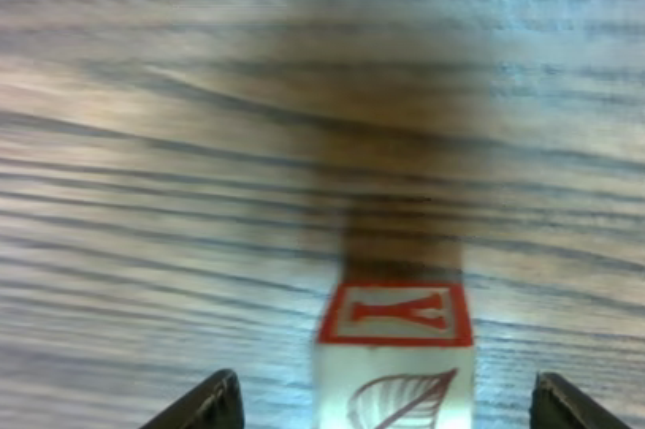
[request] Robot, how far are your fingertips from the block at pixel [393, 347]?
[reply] 11 millimeters.
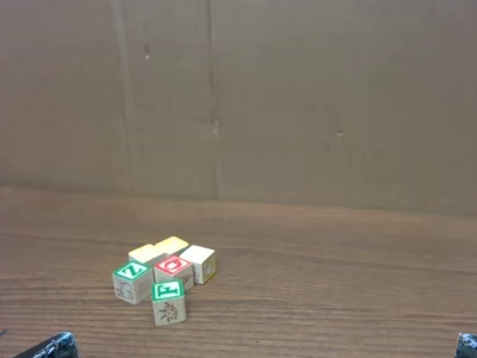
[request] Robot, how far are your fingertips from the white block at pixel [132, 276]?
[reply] 330 millimeters.
